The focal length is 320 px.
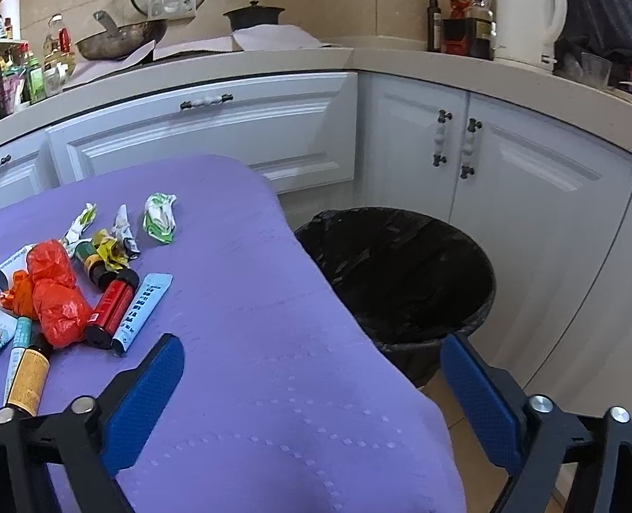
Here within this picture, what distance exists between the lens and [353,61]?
0.739 meters

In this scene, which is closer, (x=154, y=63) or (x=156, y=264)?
(x=156, y=264)

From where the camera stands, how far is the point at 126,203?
1.206 feet

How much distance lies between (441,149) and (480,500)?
2.666 feet

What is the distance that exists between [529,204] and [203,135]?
68.0 cm

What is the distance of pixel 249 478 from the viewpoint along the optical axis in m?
0.127

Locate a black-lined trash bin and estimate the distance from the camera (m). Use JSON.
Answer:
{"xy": [396, 271], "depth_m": 0.516}

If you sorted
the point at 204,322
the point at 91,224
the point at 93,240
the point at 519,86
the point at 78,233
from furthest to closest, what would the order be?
the point at 519,86 > the point at 91,224 > the point at 78,233 > the point at 93,240 > the point at 204,322

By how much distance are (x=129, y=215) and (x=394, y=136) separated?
2.049ft

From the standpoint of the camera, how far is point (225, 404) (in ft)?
0.526

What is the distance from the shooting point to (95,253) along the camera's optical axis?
0.245 m

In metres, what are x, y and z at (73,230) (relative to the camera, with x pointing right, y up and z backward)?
(-0.278, 0.028, -0.293)

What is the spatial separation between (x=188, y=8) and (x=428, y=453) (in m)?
1.350

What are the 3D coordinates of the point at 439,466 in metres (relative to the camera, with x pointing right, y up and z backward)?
(0.068, -0.116, -0.141)

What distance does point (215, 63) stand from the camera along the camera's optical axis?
614 millimetres

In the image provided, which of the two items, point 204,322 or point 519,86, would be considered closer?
point 204,322

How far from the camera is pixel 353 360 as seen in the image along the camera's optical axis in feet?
0.596

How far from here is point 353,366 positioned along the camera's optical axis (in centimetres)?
17.9
